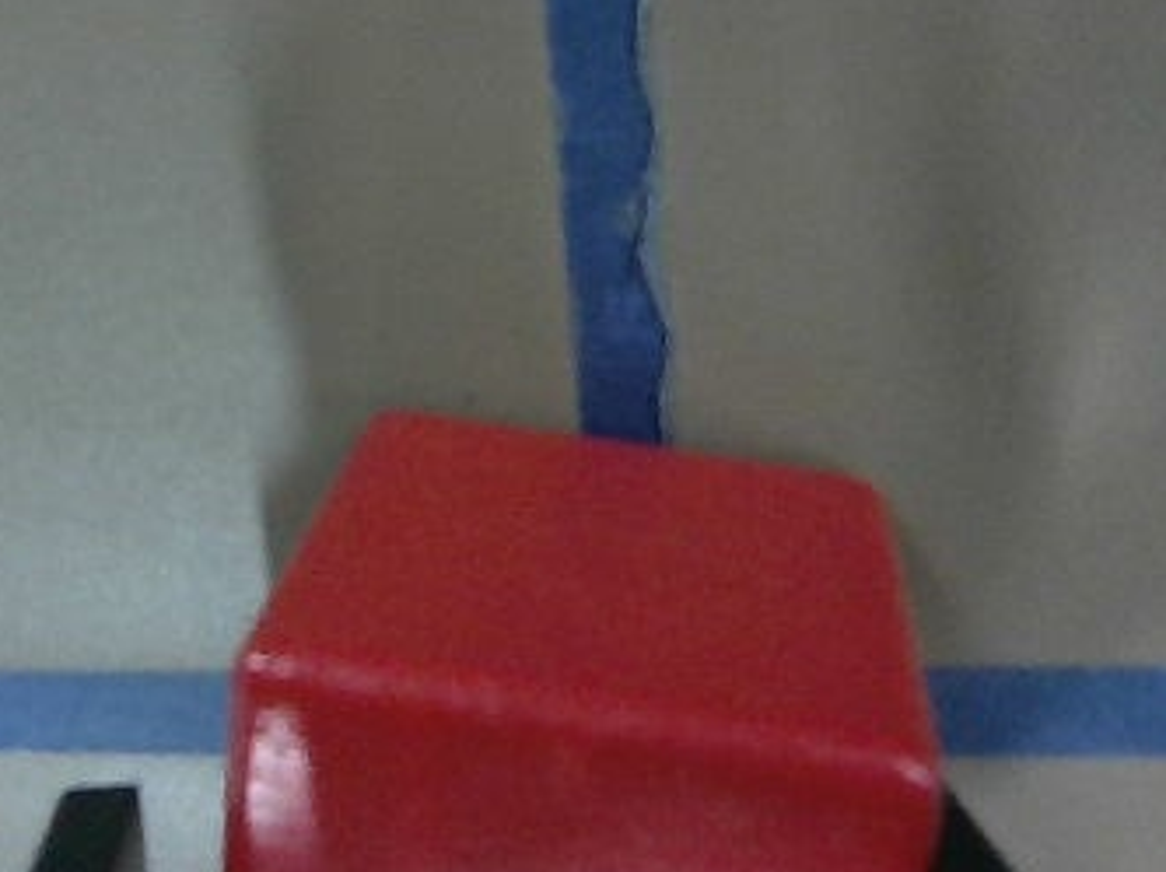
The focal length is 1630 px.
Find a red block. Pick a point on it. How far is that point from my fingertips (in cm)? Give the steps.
Where the fingertips would meet: at (494, 852), depth ~ 16.0 cm
Red block: at (568, 779), depth ~ 11.5 cm
Ahead = object depth - fingertip depth = 11.5 - 16.0 = -4.5 cm
Right of the fingertips ~ 0.2 cm
Down from the fingertips ~ -2.1 cm
Total distance = sqrt(ahead**2 + right**2 + down**2) = sqrt((-4.5)**2 + 0.2**2 + (-2.1)**2) = 5.0 cm
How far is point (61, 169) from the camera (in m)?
0.162
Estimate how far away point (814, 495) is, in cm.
14.9
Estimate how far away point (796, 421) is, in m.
0.154
